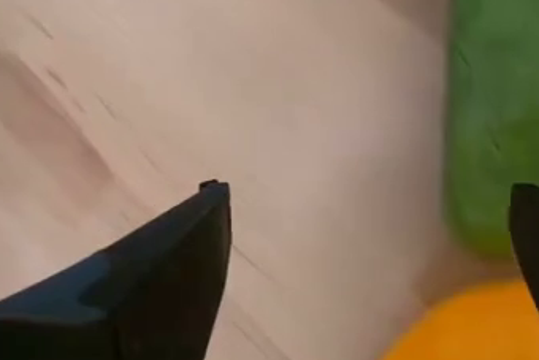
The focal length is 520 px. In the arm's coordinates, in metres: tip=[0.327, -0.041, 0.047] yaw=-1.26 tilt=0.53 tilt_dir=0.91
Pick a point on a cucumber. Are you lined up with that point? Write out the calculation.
Cucumber: at (512, 15)
Spot straight below the gripper: (417, 185)
Offset right in the image: about 0.028 m
Offset up in the image: about 0.046 m
Image right, in the arm's axes = (cos(yaw), sin(yaw)) = (cos(-1.26), sin(-1.26)) = (0.306, -0.952)
Image up, in the arm's axes = (-sin(yaw), cos(yaw)) = (0.952, 0.306)
Move = offset right * image right + offset up * image up = 0.028 * (0.306, -0.952) + 0.046 * (0.952, 0.306) = (0.052, -0.013) m
New position = tip + move = (0.327, -0.041) + (0.052, -0.013) = (0.379, -0.054) m
Length of the move = sqrt(0.052^2 + (-0.013)^2) = 0.054 m
Lined up (within 0.02 m)? 0.054 >= 0.02, so no
